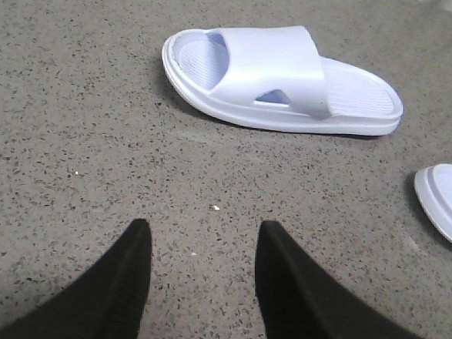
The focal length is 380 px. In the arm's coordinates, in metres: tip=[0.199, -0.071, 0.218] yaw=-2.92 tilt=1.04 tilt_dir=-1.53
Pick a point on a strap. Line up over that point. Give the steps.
Strap: pixel (271, 59)
Where the gripper would land: (133, 323)
Offset right in the image ≈ 0.075 m
Offset up in the image ≈ 0.188 m
Image right, in the arm's axes = (cos(yaw), sin(yaw)) = (cos(-2.92), sin(-2.92)) = (-0.976, -0.220)
Image up, in the arm's axes = (-sin(yaw), cos(yaw)) = (0.220, -0.976)
Move = offset right · image right + offset up · image up = 0.075 · (-0.976, -0.220) + 0.188 · (0.220, -0.976) = (-0.032, -0.200) m
New position = tip + move = (0.199, -0.071) + (-0.032, -0.200) = (0.167, -0.271) m
Distance to move = √((-0.032)² + (-0.200)²) = 0.203 m
Lined up already (within 0.02 m)? 0.203 ≥ 0.02, so no
